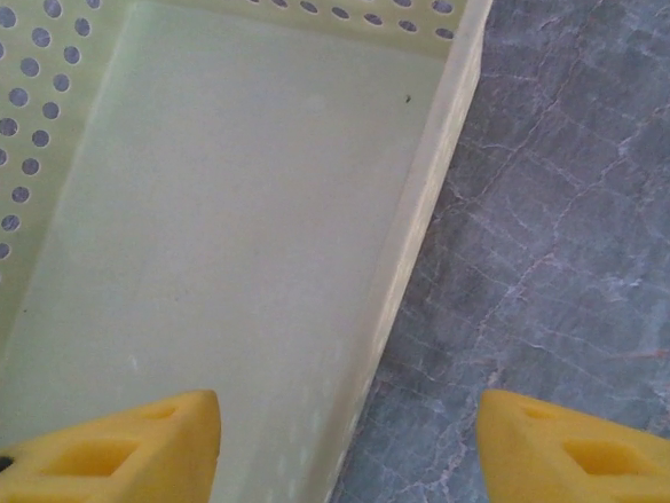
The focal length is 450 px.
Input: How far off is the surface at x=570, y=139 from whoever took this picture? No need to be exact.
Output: Roughly 7 inches.
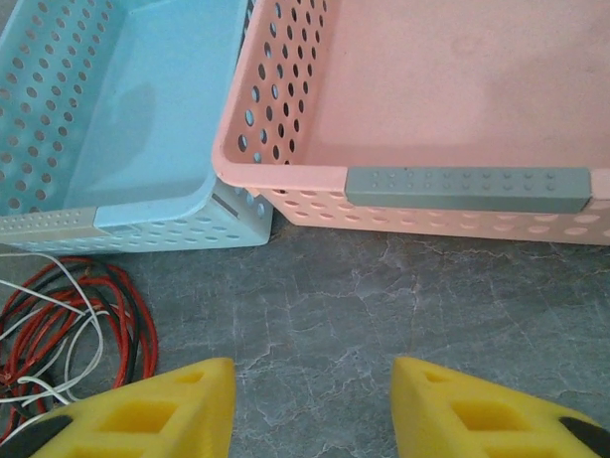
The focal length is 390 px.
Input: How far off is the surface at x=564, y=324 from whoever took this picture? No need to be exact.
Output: Roughly 7 inches.
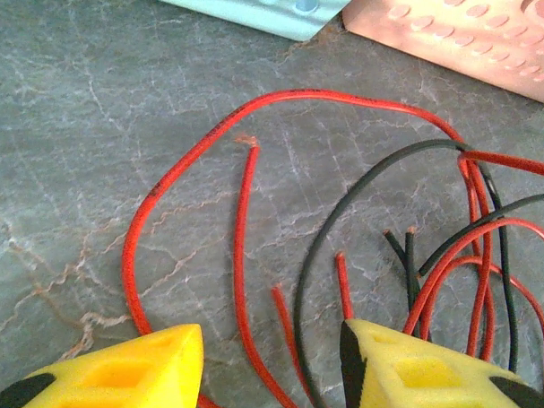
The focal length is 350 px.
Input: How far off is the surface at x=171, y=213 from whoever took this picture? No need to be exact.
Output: Roughly 4 inches.
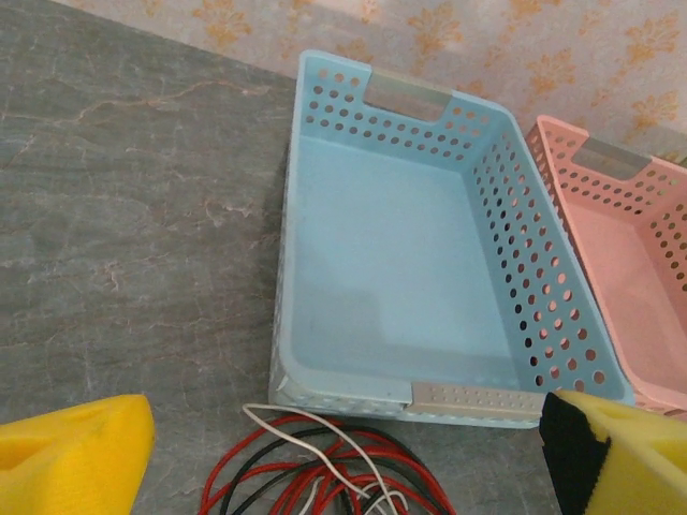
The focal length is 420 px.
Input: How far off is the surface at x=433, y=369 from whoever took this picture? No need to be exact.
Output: Roughly 12 inches.
